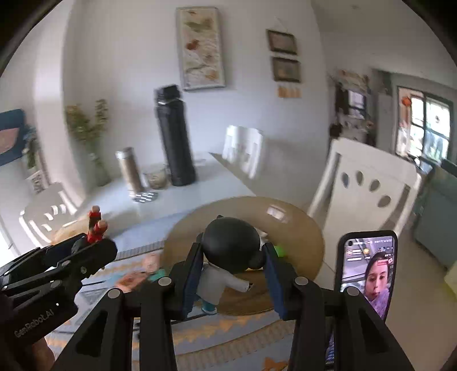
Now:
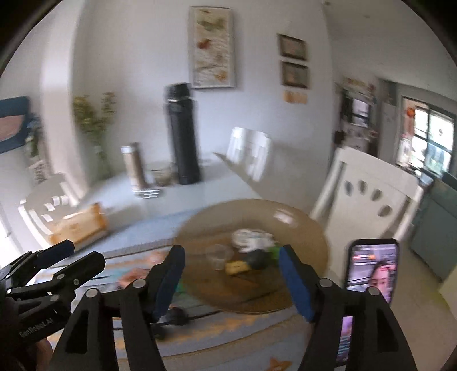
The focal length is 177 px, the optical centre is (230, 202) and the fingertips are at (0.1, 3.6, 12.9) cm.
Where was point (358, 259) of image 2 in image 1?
[352, 254]
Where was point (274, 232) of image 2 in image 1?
[268, 229]
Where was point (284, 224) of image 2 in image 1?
[277, 220]
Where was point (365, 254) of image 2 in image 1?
[359, 248]
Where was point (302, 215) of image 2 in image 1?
[294, 209]
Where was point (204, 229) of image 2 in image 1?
[198, 229]
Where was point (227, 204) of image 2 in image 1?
[219, 203]
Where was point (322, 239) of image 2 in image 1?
[318, 234]
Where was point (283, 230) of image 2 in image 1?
[276, 226]
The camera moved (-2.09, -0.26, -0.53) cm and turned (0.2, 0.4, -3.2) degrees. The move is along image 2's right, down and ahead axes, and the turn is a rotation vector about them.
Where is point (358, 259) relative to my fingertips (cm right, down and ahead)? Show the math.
In image 1: (352, 254)
Lens distortion: too large to triangulate
Depth by eye ≈ 13.8 cm
Right of the camera ≈ 13.1 cm
Down from the camera ≈ 5.8 cm
Offset = (right, down, depth) - fingertips = (13.1, 5.8, 13.8) - (0.1, 3.6, 12.9) = (13.0, 2.2, 0.9) cm
Between the fingers? no
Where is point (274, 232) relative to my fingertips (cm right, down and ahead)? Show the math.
In image 1: (268, 229)
Lens distortion: small
Corrected for the turn = (268, 229) rotated by (-0.2, -0.4, 3.2) degrees = (265, 232)
Parallax in x = 265 - 274 = -9 px, too small to triangulate
Depth by eye ≈ 37.0 cm
Right of the camera ≈ 9.6 cm
Down from the camera ≈ 6.5 cm
Offset = (right, down, depth) - fingertips = (9.6, 6.5, 37.0) - (0.1, 3.6, 12.9) = (9.5, 2.9, 24.1) cm
Between the fingers? no
